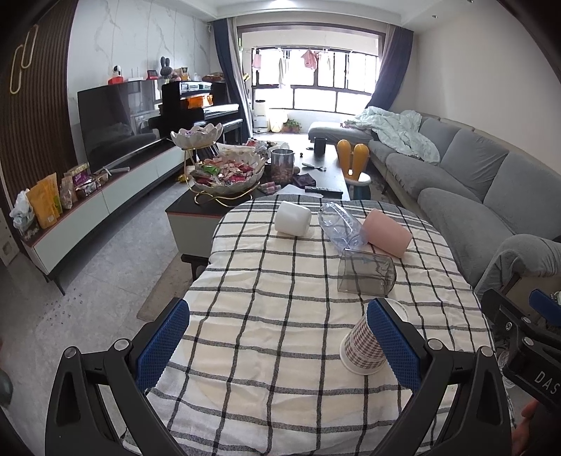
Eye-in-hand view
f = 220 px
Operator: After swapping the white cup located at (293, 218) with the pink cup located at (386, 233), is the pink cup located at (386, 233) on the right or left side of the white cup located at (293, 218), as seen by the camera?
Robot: left
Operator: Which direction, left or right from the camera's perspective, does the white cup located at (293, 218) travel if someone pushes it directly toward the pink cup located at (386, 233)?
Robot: right
